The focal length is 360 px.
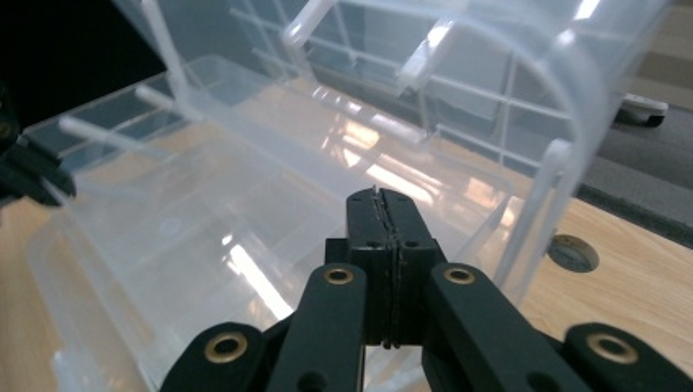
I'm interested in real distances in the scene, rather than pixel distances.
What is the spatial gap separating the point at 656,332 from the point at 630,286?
4.5cm

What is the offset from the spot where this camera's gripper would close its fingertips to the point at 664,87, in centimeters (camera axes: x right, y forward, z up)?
(94.6, 94.6, 33.2)

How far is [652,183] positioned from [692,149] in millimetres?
314

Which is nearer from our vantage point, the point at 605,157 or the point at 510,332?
the point at 510,332

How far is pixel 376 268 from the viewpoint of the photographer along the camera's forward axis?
8.3 centimetres

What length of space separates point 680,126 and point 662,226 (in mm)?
668

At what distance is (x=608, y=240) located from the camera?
0.376 m

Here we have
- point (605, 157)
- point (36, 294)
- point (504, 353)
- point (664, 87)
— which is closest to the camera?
point (504, 353)

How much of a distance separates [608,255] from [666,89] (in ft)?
3.439

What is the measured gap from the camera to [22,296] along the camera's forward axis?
0.367 metres

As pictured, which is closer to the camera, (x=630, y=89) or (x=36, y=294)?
(x=36, y=294)

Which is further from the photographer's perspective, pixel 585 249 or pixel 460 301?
pixel 585 249

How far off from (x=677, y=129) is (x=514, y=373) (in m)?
2.009

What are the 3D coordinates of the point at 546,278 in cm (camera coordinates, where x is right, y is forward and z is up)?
(19.7, 34.6, -8.1)

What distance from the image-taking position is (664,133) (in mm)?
1474

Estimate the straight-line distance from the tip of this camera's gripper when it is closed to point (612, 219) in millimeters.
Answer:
407

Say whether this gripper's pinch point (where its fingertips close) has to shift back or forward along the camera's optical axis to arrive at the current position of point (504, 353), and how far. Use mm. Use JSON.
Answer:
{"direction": "back", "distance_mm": 60}

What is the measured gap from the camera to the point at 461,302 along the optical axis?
0.064 meters

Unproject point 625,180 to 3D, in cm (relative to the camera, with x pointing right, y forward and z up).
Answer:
(102.4, 129.2, 5.6)

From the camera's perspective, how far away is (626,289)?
0.333 meters

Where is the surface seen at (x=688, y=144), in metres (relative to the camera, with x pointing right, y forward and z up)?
(1.370, 1.411, 0.204)

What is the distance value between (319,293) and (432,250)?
0.029 meters

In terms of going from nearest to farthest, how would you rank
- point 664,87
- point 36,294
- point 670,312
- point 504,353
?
point 504,353
point 670,312
point 36,294
point 664,87

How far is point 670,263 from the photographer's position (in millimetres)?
351

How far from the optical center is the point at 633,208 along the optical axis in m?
1.193

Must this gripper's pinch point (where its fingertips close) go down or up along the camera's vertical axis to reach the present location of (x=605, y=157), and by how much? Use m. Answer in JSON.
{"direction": "up", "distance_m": 0.156}

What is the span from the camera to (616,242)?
0.373 metres
